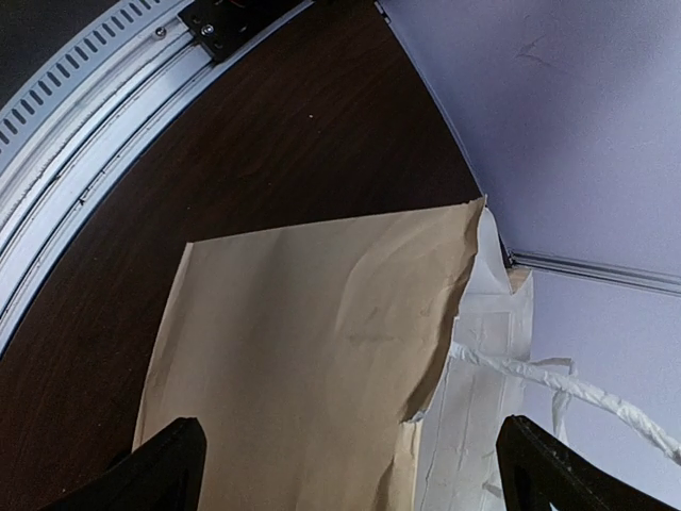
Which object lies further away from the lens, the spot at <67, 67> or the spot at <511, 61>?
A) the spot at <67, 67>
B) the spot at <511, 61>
B

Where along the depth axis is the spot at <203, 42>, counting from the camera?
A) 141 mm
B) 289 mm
B

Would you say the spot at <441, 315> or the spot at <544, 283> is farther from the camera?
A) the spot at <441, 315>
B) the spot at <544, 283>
B

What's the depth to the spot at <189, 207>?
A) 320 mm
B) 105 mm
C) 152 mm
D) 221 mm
A

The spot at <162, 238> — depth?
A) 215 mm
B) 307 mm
B

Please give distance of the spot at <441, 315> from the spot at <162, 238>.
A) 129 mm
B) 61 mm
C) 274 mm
C

